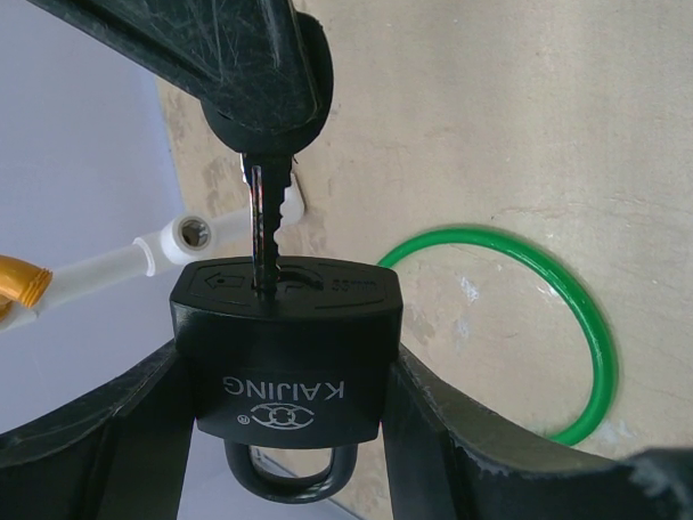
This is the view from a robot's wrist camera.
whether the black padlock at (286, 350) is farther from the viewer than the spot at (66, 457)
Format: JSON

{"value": true}

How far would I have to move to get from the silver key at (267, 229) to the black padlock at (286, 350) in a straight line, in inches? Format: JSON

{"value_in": 1.1}

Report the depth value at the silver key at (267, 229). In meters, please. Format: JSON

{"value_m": 0.111}

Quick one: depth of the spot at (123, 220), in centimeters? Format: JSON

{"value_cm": 66.9}

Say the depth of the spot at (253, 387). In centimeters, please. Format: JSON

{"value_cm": 11.8}

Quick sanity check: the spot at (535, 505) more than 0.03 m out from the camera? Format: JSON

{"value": true}

